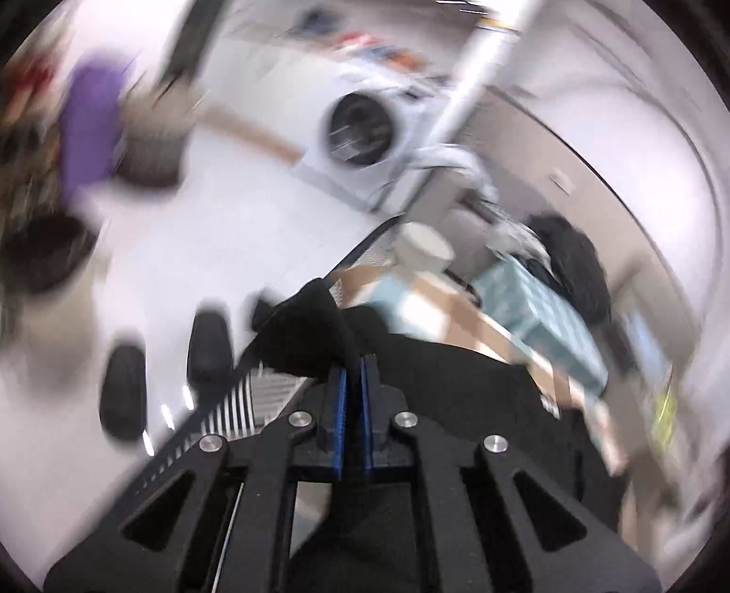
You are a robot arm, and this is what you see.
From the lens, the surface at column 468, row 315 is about 17.1 in away.
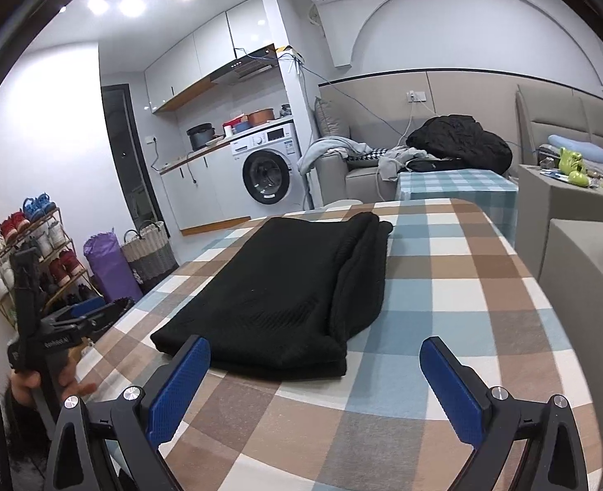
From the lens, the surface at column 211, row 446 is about 6.2 in away.
